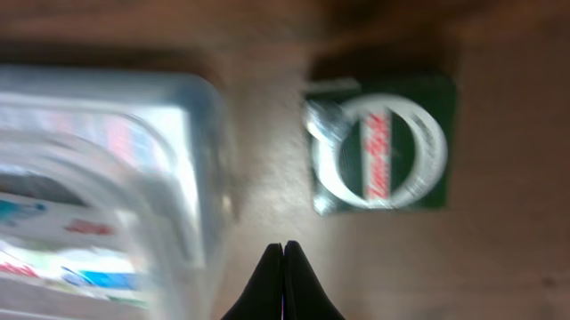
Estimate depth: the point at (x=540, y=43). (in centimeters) ~12.2 centimeters
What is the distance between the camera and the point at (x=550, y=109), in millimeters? ~135 millimeters
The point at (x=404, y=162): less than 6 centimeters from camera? no
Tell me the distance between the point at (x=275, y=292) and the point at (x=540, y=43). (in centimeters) ~14.9 centimeters
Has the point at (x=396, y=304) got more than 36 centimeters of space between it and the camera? no
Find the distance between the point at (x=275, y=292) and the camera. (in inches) ~2.5 inches
